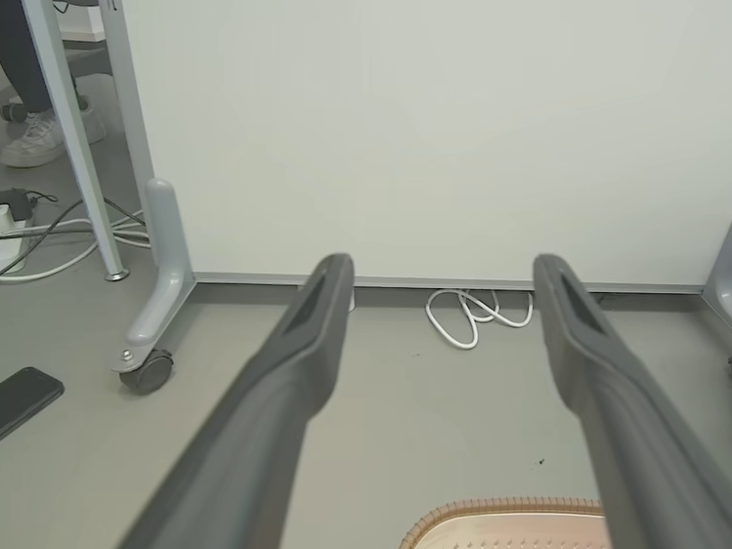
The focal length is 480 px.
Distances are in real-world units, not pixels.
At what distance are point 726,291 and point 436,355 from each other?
0.544 m

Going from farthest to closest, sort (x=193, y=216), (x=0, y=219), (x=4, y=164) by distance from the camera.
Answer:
(x=4, y=164)
(x=0, y=219)
(x=193, y=216)

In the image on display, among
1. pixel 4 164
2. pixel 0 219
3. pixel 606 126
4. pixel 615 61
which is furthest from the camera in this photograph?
pixel 4 164

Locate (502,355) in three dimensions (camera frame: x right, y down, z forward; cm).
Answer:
(22.6, 13.4, 77.1)

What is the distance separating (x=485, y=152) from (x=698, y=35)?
0.335 m

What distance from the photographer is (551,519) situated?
413 millimetres

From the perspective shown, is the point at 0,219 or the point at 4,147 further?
the point at 4,147

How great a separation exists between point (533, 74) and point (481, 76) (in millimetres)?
72

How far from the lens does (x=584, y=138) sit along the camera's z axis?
0.648 meters

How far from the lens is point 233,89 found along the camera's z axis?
2.181 feet

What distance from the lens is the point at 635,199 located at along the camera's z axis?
0.698 metres

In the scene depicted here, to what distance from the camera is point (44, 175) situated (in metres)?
1.376

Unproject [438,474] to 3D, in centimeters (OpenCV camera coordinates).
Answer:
(9.3, 25.1, 61.2)

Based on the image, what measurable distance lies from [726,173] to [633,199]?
0.155 m

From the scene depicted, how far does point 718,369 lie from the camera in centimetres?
72.1

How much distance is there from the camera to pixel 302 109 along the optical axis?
0.670 m

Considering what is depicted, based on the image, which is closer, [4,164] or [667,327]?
[667,327]

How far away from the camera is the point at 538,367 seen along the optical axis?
0.745m

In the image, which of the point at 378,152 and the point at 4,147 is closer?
the point at 378,152

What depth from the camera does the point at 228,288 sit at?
0.939m

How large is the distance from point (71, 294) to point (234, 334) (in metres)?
0.325

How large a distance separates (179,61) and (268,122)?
131 mm

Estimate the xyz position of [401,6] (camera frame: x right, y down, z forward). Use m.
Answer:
(0.043, -0.340, 0.579)
